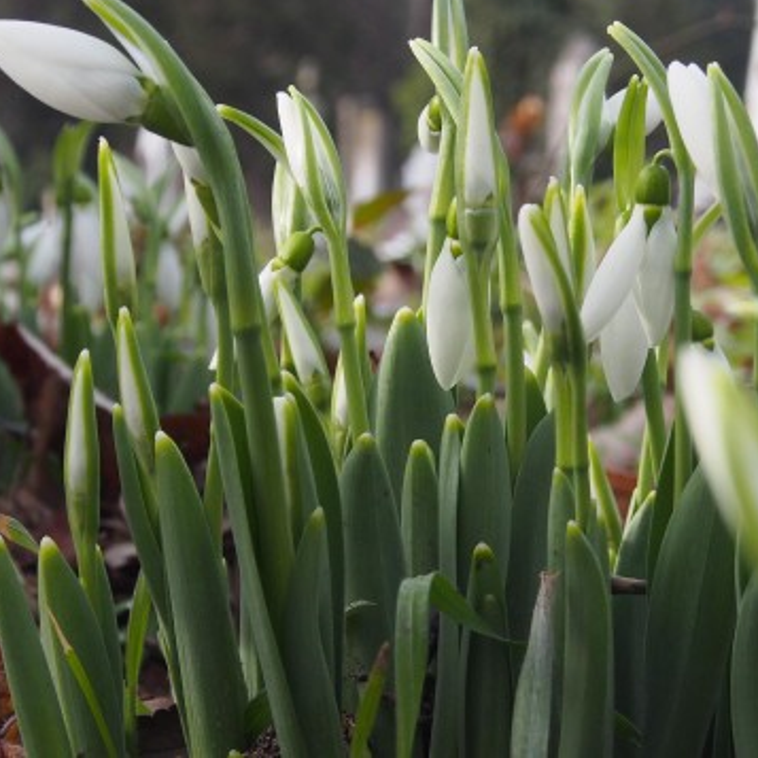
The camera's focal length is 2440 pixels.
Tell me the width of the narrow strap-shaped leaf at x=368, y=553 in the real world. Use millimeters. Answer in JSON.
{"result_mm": 9}
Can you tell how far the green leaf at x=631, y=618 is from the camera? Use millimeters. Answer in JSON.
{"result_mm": 400}
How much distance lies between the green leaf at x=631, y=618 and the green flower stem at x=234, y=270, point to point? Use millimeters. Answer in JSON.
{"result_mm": 90}
